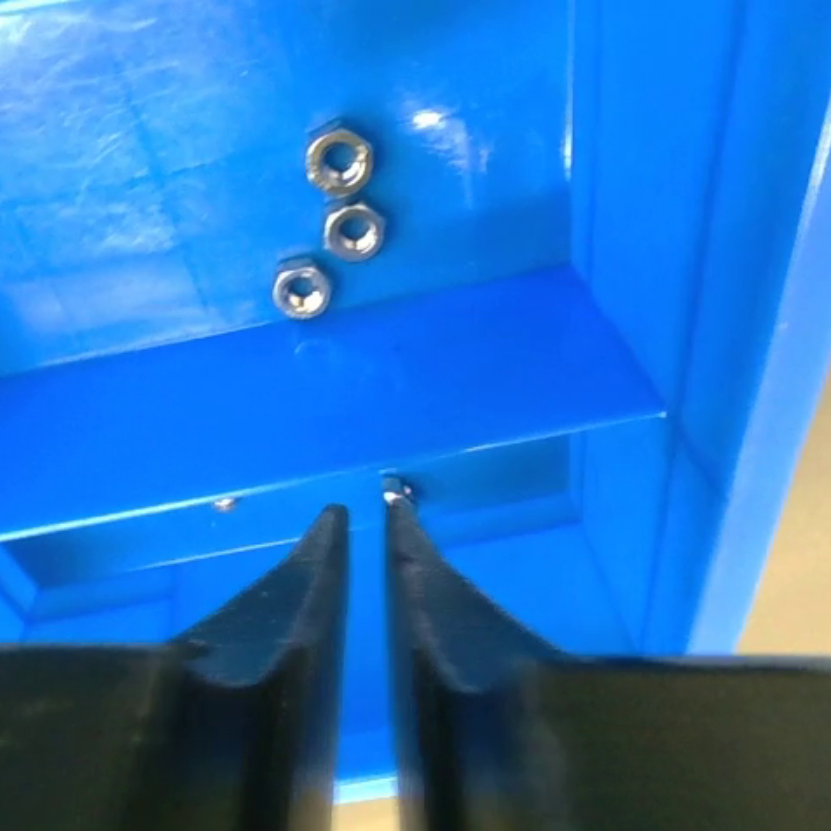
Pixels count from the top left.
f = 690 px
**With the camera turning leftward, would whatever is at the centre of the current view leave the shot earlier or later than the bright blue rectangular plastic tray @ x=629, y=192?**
Later.

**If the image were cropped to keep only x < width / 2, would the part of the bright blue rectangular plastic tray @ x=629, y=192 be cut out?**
Yes.

